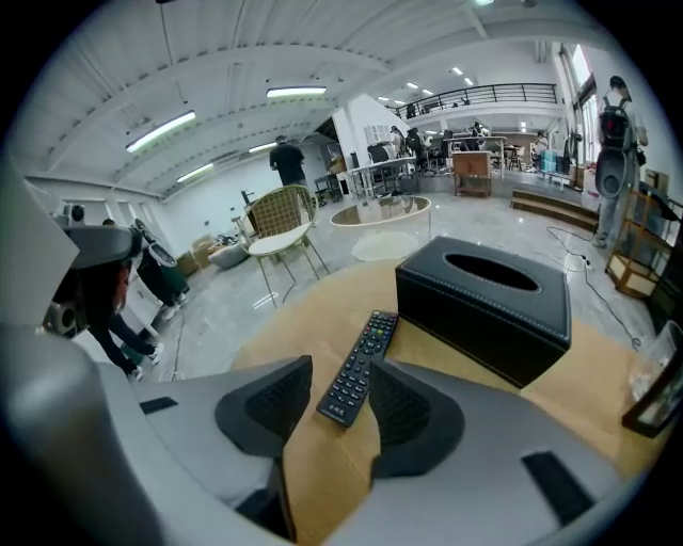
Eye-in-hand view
Find the real distance, not the image one, between the black tissue box at (486, 304) and the black remote at (358, 368). No need to be exact.

~16 cm

Check which of the black tissue box at (486, 304) and the point at (424, 164) is farther from the camera.

The point at (424, 164), it's more distant.

what depth is the black remote at (358, 368) at
No need to be exact.

19 cm or so.

I need to know which is nearer the camera, the point at (465, 301) or the point at (276, 280).

It looks like the point at (465, 301) is nearer.

distance from camera to the point at (251, 296)? No need to be exact.

It's about 139 cm away.

Estimate how far from the lens the point at (354, 154) is. No need to be exact.

About 410 cm from the camera.

